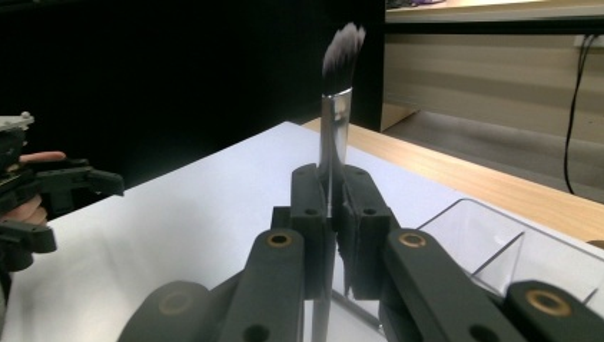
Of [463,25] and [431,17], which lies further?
[431,17]

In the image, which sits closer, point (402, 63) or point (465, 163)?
point (465, 163)

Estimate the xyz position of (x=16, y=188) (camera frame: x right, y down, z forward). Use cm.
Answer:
(-27.8, 1.7, 30.1)

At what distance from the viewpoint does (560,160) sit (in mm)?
1445

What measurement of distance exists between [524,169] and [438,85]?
56.2cm

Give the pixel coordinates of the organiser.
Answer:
(500, 239)

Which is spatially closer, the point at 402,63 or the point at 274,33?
the point at 274,33

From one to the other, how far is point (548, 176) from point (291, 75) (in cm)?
123.3

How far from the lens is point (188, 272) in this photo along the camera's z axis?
349mm

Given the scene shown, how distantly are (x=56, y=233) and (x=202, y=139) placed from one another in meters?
0.515

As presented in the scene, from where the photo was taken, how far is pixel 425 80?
154.6cm

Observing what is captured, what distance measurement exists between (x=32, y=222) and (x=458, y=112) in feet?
5.223

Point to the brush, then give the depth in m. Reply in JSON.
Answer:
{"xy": [335, 113], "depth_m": 0.091}

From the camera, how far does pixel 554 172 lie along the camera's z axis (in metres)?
1.390

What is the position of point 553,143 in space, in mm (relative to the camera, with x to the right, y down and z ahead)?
(1268, -138, 1561)

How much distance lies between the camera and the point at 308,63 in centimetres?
107.6

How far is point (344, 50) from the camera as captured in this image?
0.085m

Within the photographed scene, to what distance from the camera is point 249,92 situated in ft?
3.178

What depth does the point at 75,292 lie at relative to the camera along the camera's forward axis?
13.84 inches
